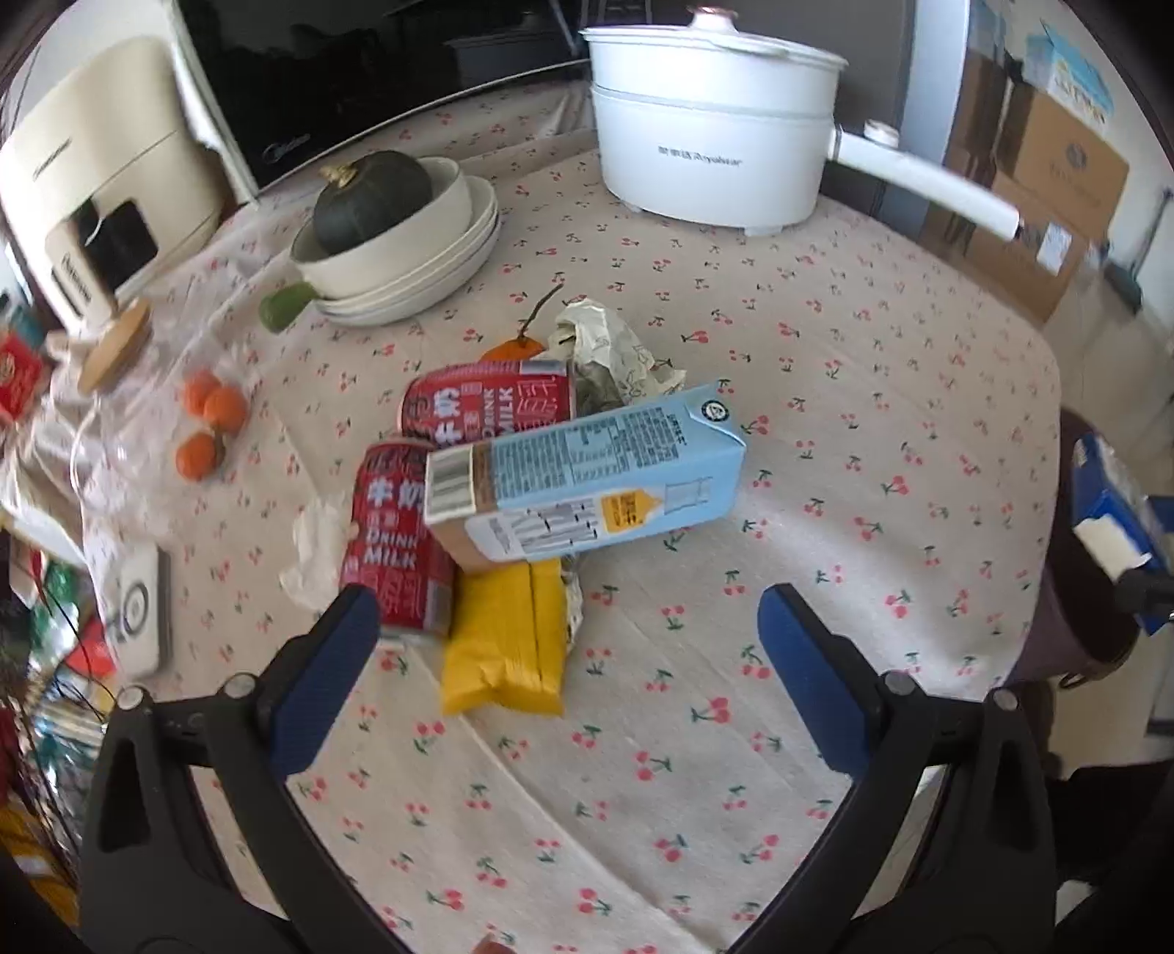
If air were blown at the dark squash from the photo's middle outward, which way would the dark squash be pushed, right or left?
left
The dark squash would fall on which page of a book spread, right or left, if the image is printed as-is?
left
